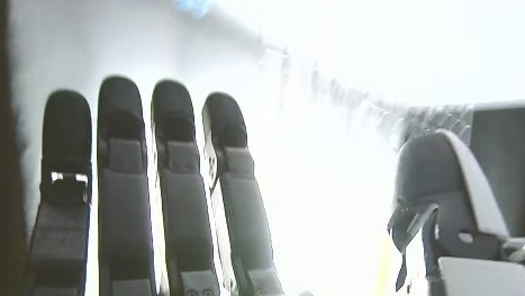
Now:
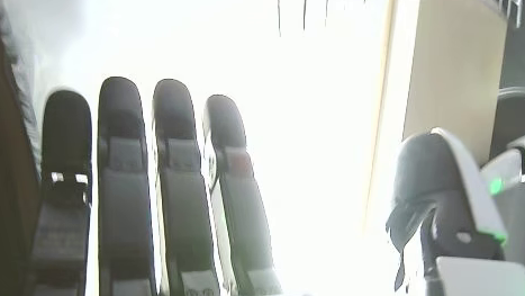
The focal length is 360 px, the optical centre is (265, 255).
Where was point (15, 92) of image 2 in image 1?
[19, 172]
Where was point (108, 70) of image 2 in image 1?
hidden
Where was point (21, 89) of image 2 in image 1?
[25, 169]
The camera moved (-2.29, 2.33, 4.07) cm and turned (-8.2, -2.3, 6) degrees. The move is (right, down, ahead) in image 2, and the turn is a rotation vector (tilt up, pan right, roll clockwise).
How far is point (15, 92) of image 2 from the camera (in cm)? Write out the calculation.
Match in image 1: (19, 172)
Lens distortion: too large to triangulate
Estimated depth ≈ 22.5 cm
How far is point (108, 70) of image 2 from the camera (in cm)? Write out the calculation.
Match in image 1: hidden, so can't triangulate
Estimated depth ≈ 26.4 cm
